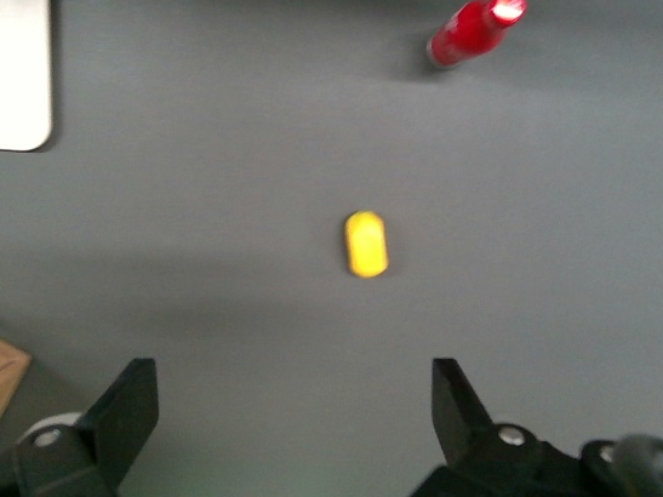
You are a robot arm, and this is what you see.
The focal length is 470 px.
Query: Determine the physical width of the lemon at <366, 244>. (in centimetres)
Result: 5.1cm
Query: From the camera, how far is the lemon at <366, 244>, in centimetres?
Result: 55.4cm
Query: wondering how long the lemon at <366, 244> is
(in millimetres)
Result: 82mm
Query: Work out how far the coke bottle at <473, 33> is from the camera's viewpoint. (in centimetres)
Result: 43.6cm
